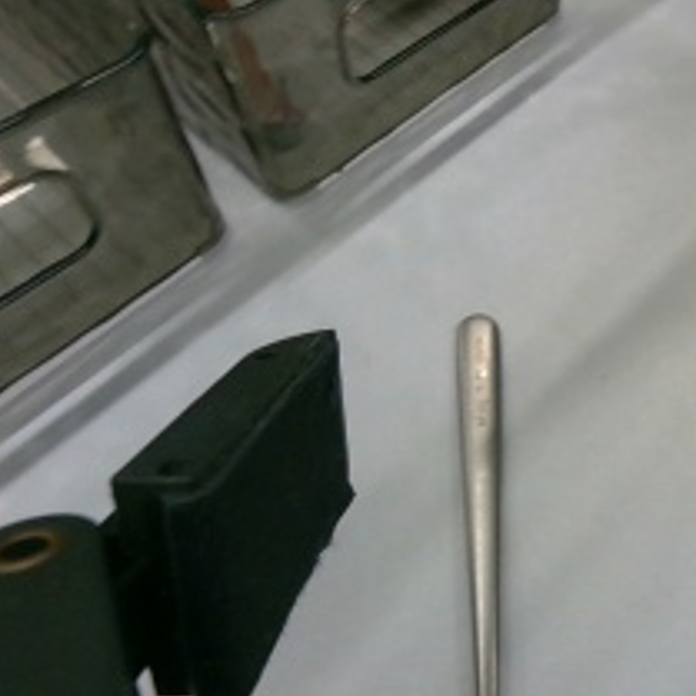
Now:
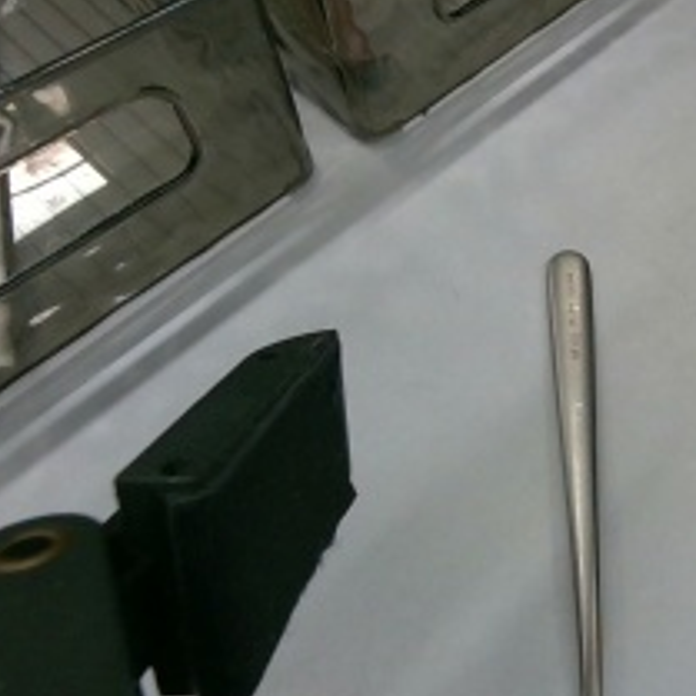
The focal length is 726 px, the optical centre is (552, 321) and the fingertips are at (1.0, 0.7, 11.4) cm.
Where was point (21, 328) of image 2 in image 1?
out of view
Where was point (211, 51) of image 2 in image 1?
[109, 130]
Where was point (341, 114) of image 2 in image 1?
[254, 174]
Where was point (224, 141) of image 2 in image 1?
[129, 212]
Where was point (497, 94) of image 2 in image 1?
[413, 151]
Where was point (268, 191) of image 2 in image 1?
[179, 253]
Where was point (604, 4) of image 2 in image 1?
[522, 57]
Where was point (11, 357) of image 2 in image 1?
out of view
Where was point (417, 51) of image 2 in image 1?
[330, 113]
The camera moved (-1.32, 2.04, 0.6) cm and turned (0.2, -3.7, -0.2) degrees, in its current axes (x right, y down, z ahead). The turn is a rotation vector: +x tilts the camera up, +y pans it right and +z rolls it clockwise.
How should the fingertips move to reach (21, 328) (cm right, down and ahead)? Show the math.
Same point in image 1: out of view, so can't triangulate
Estimated depth ≈ 18.6 cm
Right of the camera ≈ -13.8 cm
Down from the camera ≈ 0.2 cm
From the fingertips = (right, down, depth) - fingertips = (-13.8, 0.2, 18.6) - (1.0, 0.7, 11.4) = (-14.8, -0.5, 7.2) cm
Would closing now pinch that exact spot? no
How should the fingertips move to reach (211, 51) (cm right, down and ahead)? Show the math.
Same point in image 1: (109, 130)
Lens distortion: small
With the camera's turn undone = (109, 130) rotated by (-0.2, 3.7, 0.2) degrees = (172, 138)
Disparity in y = 138 - 51 = 87 px
Pixels from centre = 138 - 321 = -183 px
Depth = (focal length × move down - pixels from centre × move ahead) / disparity = (726 × 2.04 - (-183) × 0.6) / 87 = (1481.04 - (-109.8)) / 87 = 1590.84 / 87 = 18.3 cm
Right of the camera = (x - centre x) × depth / focal length = (211 - 552) × 18.3 / 726 = -8.6 cm
Down from the camera = (y - centre y) × depth / focal length = (51 - 321) × 18.3 / 726 = -6.8 cm
From the fingertips = (right, down, depth) - fingertips = (-8.6, -6.8, 18.3) - (1.0, 0.7, 11.4) = (-9.6, -7.5, 6.9) cm
Would closing now pinch that exact spot? no
